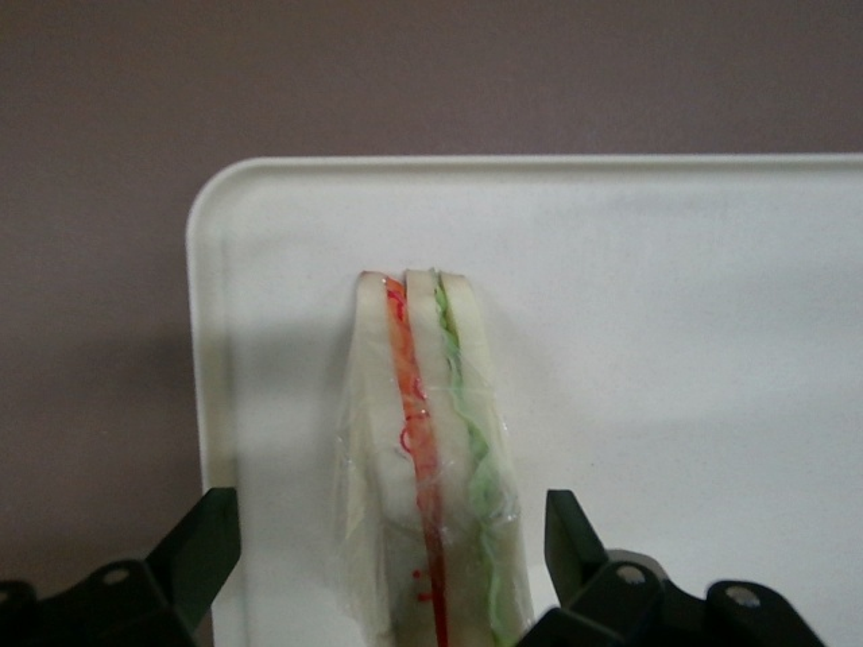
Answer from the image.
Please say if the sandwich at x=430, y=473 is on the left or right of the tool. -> Right
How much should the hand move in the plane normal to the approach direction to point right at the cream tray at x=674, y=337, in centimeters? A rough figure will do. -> 12 cm right; 4 cm up
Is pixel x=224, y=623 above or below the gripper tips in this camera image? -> Below
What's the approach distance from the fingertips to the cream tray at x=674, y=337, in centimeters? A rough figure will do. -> 8 cm
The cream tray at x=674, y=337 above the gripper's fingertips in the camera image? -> Yes
